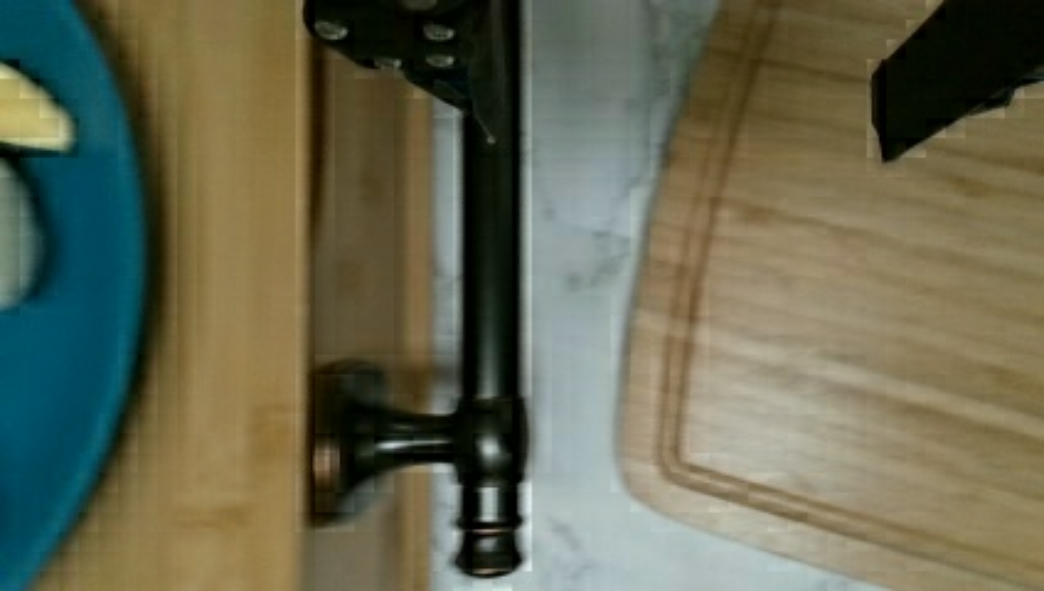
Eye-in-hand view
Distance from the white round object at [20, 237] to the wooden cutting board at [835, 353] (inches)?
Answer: around 10.9 inches
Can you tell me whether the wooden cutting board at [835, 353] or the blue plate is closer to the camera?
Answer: the blue plate
